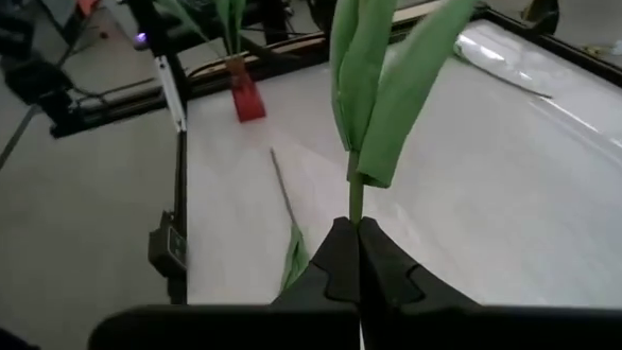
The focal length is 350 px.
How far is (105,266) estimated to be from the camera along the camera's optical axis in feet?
5.15

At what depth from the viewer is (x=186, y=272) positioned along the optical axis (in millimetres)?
436

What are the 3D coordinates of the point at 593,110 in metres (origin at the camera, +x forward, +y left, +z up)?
(0.526, -0.451, 0.102)

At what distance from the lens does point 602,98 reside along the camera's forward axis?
0.54m

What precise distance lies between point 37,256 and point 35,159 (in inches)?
39.38

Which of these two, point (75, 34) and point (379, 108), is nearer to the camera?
point (379, 108)

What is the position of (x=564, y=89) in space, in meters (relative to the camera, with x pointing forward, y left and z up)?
(0.575, -0.440, 0.148)

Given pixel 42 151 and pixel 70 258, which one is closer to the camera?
pixel 70 258

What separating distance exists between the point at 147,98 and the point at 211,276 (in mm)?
525

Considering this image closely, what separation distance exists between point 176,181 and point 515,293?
1.651 ft

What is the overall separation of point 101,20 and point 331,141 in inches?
204.27

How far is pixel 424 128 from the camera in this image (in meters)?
0.56

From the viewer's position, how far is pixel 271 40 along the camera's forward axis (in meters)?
1.02

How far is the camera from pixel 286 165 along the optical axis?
1.828ft

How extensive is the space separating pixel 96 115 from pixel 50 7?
4.05m

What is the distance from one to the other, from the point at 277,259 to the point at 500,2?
12.075 ft

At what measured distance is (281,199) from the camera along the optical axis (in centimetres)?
50.4

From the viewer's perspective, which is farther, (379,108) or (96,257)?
(96,257)

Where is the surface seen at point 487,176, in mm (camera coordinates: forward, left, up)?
(468, -246, -2)

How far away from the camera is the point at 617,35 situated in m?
2.36

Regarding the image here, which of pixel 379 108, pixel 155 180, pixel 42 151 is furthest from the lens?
pixel 42 151

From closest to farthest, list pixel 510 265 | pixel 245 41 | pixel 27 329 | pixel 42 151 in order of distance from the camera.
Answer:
pixel 510 265 < pixel 245 41 < pixel 27 329 < pixel 42 151

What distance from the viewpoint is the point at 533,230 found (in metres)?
0.40
